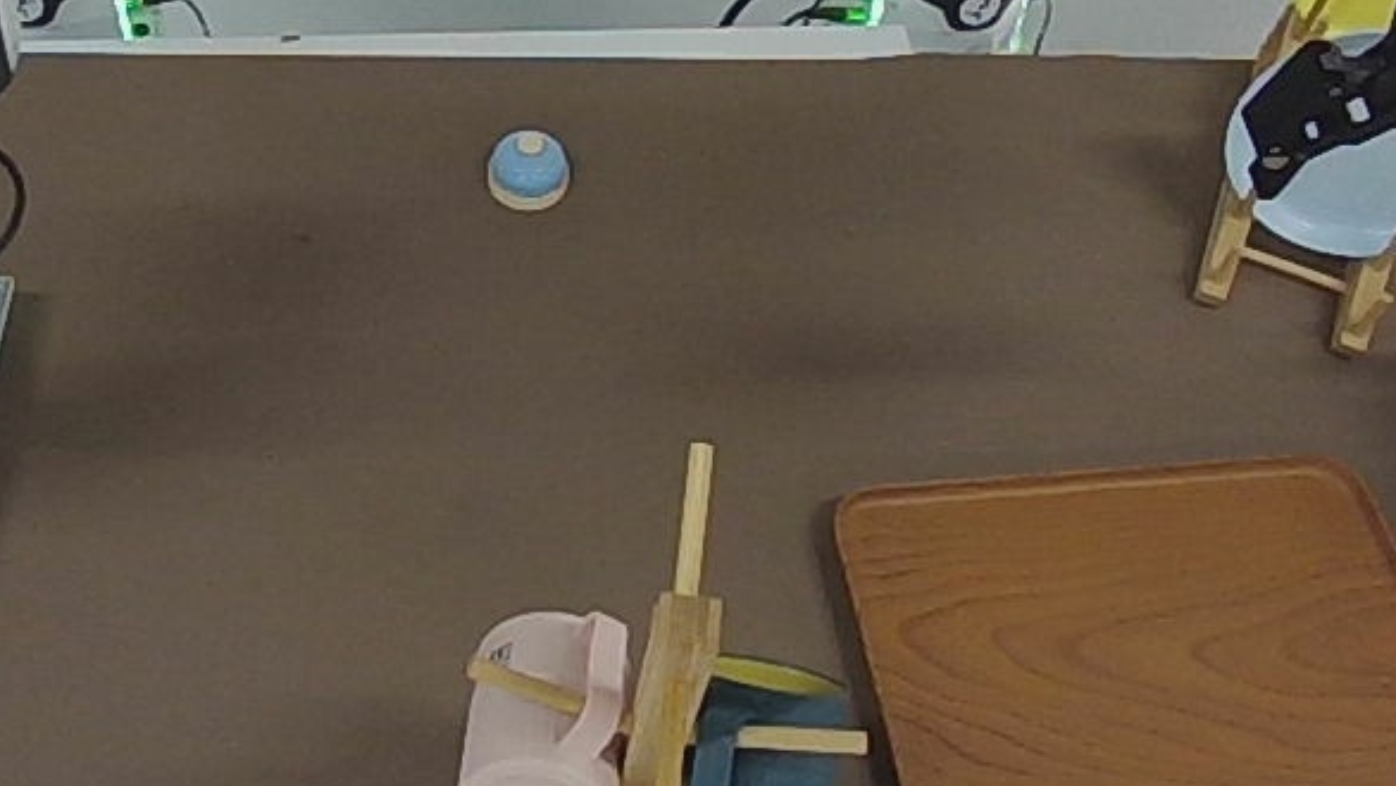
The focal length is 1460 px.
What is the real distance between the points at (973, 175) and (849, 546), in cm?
36.4
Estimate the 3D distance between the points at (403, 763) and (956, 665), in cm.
35.2
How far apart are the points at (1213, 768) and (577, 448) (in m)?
0.44
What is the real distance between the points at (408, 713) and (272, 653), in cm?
9.6
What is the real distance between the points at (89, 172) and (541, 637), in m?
0.62
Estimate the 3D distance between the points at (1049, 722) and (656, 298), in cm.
39.9
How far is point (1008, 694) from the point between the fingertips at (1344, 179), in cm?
36.0
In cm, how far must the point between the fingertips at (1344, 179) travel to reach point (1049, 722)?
36.1
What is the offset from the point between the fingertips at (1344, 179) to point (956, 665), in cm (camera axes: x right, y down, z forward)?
-15.7, 29.0, 15.1
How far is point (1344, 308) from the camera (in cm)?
109.0
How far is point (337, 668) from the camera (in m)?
0.93
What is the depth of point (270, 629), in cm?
94.1
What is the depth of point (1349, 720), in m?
0.92
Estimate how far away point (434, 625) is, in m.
0.94
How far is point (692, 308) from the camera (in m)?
1.10
